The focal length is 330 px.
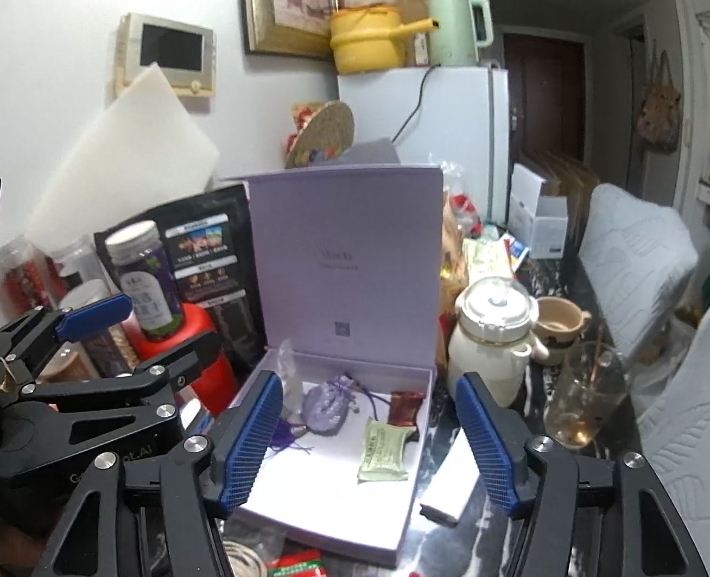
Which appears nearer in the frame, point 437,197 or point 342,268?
point 437,197

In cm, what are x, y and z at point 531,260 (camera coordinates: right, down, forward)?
(41.1, -6.5, 70.2)

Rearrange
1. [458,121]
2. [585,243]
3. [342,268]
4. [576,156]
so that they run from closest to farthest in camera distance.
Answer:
[342,268], [585,243], [458,121], [576,156]

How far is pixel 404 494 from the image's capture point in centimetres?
30.0

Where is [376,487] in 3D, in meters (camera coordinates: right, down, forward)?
(0.021, 0.212, 0.311)

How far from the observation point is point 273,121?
77.6cm

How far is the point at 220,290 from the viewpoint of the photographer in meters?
0.41

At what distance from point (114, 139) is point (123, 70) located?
118mm

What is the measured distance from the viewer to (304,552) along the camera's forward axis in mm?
251

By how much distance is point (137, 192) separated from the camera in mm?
433

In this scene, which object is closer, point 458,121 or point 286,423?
point 286,423

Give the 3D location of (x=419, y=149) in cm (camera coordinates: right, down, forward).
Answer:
(18.8, -41.2, 92.0)

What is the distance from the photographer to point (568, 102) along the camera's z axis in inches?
102.89

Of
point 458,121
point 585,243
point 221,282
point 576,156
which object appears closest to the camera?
point 221,282

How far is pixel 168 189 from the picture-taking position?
487mm

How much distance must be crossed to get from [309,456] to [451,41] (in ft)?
3.35

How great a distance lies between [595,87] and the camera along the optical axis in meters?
2.28

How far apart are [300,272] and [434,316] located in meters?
0.16

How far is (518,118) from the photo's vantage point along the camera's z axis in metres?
2.96

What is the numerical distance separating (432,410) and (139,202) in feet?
1.74

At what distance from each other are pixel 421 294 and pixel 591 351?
212mm

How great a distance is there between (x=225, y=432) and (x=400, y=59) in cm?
105.0

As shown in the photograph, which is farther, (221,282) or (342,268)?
(221,282)
